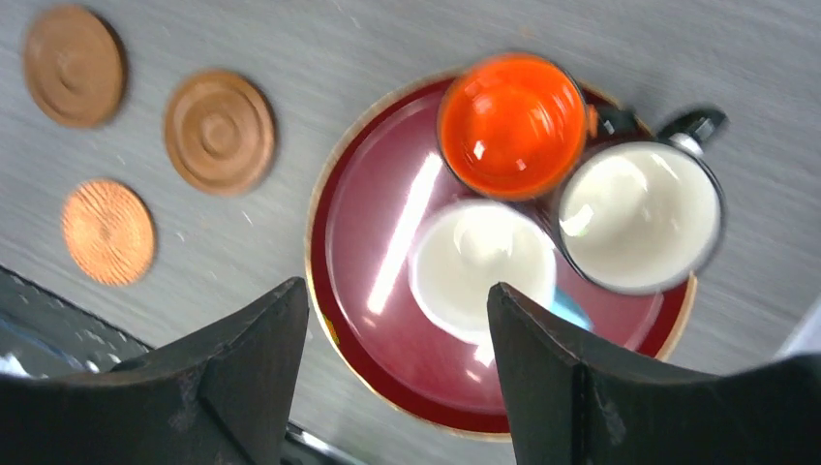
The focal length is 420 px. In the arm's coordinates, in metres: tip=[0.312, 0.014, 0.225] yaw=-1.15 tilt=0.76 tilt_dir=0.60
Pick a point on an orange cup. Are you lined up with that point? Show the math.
Orange cup: pixel (520, 121)
Where the gripper would land if it went straight down: (427, 247)
Offset right in the image ≈ 0.053 m
Offset up in the image ≈ 0.075 m
Image right, in the arm's axes = (cos(yaw), sin(yaw)) = (cos(-1.15), sin(-1.15)) = (0.408, -0.913)
Image up, in the arm's axes = (-sin(yaw), cos(yaw)) = (0.913, 0.408)
Move = offset right · image right + offset up · image up = 0.053 · (0.408, -0.913) + 0.075 · (0.913, 0.408) = (0.090, -0.018) m
Target = tip + move = (0.312, 0.014) + (0.090, -0.018) = (0.402, -0.004) m
Distance to move = √(0.090² + (-0.018)²) = 0.092 m
Lined up (within 0.02 m)? 0.092 ≥ 0.02, so no
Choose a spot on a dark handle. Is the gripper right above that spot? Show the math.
Dark handle: pixel (617, 121)
Where the gripper would land if it went straight down: (427, 247)
Offset right in the image ≈ 0.111 m
Offset up in the image ≈ 0.074 m
Image right, in the arm's axes = (cos(yaw), sin(yaw)) = (cos(-1.15), sin(-1.15)) = (0.408, -0.913)
Image up, in the arm's axes = (-sin(yaw), cos(yaw)) = (0.913, 0.408)
Move = offset right · image right + offset up · image up = 0.111 · (0.408, -0.913) + 0.074 · (0.913, 0.408) = (0.113, -0.071) m
Target = tip + move = (0.312, 0.014) + (0.113, -0.071) = (0.425, -0.057) m
Distance to move = √(0.113² + (-0.071)²) = 0.133 m
Lined up (within 0.02 m)? 0.133 ≥ 0.02, so no
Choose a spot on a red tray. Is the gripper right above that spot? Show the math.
Red tray: pixel (385, 184)
Where the gripper would land if it went straight down: (427, 247)
Offset right in the image ≈ -0.049 m
Offset up in the image ≈ 0.036 m
Image right, in the arm's axes = (cos(yaw), sin(yaw)) = (cos(-1.15), sin(-1.15)) = (0.408, -0.913)
Image up, in the arm's axes = (-sin(yaw), cos(yaw)) = (0.913, 0.408)
Move = offset right · image right + offset up · image up = -0.049 · (0.408, -0.913) + 0.036 · (0.913, 0.408) = (0.013, 0.059) m
Target = tip + move = (0.312, 0.014) + (0.013, 0.059) = (0.325, 0.073) m
Distance to move = √(0.013² + 0.059²) = 0.060 m
Lined up (within 0.02 m)? 0.060 ≥ 0.02, so no
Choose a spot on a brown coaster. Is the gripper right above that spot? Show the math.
Brown coaster: pixel (218, 113)
Where the gripper would land if it went straight down: (427, 247)
Offset right in the image ≈ -0.200 m
Offset up in the image ≈ 0.098 m
Image right, in the arm's axes = (cos(yaw), sin(yaw)) = (cos(-1.15), sin(-1.15)) = (0.408, -0.913)
Image up, in the arm's axes = (-sin(yaw), cos(yaw)) = (0.913, 0.408)
Move = offset right · image right + offset up · image up = -0.200 · (0.408, -0.913) + 0.098 · (0.913, 0.408) = (0.008, 0.223) m
Target = tip + move = (0.312, 0.014) + (0.008, 0.223) = (0.320, 0.237) m
Distance to move = √(0.008² + 0.223²) = 0.223 m
Lined up (within 0.02 m)? 0.223 ≥ 0.02, so no
